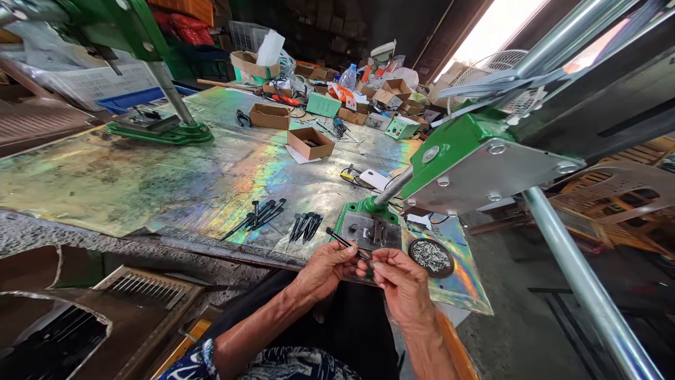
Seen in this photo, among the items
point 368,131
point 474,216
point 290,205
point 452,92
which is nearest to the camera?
point 452,92

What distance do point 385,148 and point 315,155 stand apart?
1.257ft

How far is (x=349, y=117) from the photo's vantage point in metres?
0.857

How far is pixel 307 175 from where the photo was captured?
21.99 inches

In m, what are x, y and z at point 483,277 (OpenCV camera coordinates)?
(1.014, 0.781, 1.114)

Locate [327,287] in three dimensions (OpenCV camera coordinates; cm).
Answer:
(-0.8, 17.8, 22.9)

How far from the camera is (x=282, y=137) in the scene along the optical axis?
2.212ft

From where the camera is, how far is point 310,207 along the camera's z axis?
0.472m

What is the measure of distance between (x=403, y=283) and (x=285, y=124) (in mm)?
774

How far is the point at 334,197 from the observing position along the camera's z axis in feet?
1.680

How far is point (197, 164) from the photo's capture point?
0.498 m

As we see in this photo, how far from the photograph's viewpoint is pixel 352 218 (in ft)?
1.366

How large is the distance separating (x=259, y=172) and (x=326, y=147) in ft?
0.868

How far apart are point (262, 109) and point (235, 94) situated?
29.4 cm

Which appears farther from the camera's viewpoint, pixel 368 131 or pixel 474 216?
pixel 474 216

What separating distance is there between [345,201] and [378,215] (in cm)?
11.3

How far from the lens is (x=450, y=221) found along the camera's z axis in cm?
55.4

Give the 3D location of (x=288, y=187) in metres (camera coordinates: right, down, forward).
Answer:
(-0.135, -0.014, 0.502)

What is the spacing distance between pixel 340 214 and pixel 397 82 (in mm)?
1182

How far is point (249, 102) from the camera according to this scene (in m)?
0.816

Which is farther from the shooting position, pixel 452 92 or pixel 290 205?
pixel 290 205

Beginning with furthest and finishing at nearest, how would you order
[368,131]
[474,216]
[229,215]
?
[474,216] → [368,131] → [229,215]
